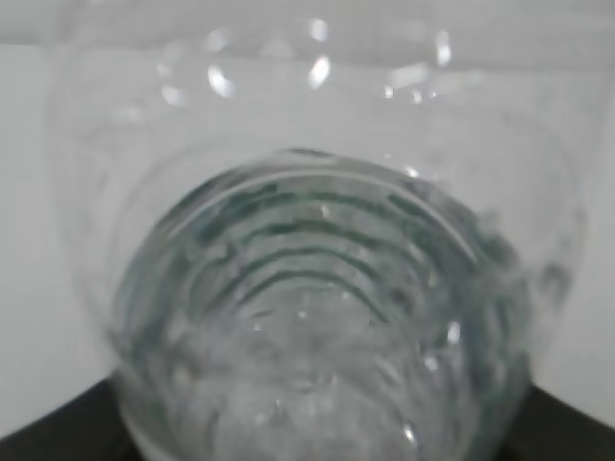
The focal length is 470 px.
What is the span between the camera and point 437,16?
1.162 feet

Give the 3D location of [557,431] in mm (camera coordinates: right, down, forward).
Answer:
(33, 29, 64)

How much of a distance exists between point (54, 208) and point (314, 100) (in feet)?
0.582

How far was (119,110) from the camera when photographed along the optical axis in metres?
0.307

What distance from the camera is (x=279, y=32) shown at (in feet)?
1.200

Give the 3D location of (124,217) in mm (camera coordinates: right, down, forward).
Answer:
(-89, 2, 228)

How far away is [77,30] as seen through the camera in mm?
376

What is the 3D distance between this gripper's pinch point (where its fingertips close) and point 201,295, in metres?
0.073

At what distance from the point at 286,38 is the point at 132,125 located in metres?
0.142

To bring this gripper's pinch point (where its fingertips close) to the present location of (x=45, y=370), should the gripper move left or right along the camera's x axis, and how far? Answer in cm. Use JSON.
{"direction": "left", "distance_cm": 8.5}

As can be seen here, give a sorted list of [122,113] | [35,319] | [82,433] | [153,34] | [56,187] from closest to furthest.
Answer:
[82,433], [35,319], [56,187], [122,113], [153,34]

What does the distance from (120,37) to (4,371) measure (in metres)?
0.291

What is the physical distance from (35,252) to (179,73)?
0.624 ft

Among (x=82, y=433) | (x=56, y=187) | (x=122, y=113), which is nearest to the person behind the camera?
(x=82, y=433)

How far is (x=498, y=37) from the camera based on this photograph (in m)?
0.354

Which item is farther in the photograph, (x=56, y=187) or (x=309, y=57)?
(x=309, y=57)

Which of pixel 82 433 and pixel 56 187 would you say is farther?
pixel 56 187

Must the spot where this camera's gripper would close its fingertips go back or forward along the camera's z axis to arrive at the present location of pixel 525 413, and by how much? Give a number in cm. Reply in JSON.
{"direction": "back", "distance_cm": 5.2}

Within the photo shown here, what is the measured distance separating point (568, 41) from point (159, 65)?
0.993 feet

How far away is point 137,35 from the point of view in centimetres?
37.2

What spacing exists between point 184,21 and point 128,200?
0.636 feet

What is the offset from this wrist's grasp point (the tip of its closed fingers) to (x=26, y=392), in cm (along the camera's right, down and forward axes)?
(-8.9, 3.2, 3.0)

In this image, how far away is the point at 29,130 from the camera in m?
0.282

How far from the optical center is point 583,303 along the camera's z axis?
0.576 ft

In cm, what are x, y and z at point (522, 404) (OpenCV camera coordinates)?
(3.2, 2.9, 7.3)

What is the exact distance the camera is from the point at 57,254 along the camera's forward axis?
0.656 ft

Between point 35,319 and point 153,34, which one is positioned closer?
point 35,319
